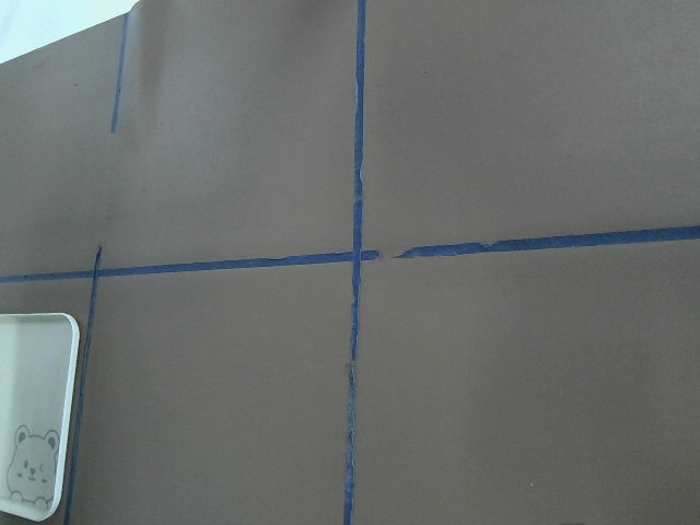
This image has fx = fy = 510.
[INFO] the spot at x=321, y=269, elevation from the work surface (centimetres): 0
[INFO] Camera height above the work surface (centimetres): 45
